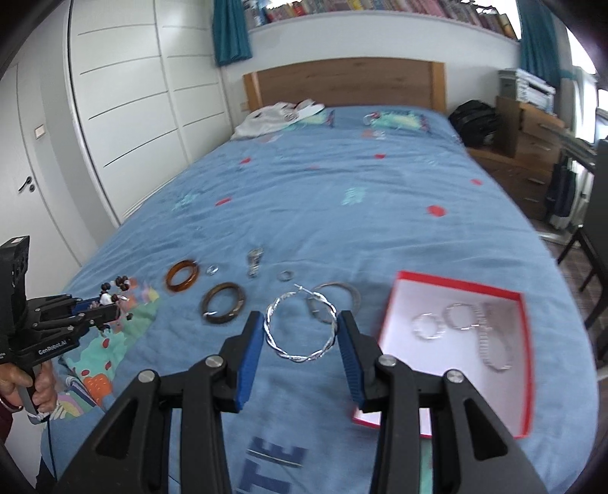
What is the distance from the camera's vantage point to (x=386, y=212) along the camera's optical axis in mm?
474

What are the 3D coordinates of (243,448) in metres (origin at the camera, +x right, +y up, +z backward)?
(-0.063, -0.211, -0.185)

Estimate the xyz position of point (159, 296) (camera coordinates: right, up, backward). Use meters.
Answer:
(-0.267, -0.077, -0.378)

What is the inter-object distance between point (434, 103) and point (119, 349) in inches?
78.99

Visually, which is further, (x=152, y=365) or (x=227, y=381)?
(x=152, y=365)

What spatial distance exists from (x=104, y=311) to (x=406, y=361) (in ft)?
1.11

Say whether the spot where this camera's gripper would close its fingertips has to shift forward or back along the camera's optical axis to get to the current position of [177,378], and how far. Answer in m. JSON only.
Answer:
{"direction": "back", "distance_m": 0.062}

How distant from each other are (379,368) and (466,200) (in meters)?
0.60

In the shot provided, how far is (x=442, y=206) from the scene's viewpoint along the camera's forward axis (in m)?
0.47

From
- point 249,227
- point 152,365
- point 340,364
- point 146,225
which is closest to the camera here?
point 340,364

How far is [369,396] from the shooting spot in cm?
6.2

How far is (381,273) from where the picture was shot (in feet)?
1.13

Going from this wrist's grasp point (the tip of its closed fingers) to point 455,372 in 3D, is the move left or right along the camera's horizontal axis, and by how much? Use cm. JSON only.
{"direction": "right", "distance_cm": 5.3}

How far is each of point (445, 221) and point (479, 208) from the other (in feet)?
0.48

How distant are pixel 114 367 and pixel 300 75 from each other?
76.56 inches

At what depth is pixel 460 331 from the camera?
244 millimetres

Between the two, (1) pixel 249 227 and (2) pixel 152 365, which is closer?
(2) pixel 152 365

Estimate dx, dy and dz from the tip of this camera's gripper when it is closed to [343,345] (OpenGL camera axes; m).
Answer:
(0.018, -0.004, 0.029)

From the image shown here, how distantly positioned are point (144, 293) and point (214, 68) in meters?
2.05

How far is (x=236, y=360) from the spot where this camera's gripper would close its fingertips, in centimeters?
5.9

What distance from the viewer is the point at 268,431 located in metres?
0.20

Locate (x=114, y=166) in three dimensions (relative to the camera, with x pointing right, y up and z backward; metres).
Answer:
(-1.015, 0.486, -0.896)

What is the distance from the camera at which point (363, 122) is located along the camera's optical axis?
113.8 centimetres

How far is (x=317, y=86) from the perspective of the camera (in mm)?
1403

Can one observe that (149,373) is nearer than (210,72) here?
Yes

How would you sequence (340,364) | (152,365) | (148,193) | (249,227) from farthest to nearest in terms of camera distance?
(148,193), (249,227), (152,365), (340,364)

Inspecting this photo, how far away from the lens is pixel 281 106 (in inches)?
52.97
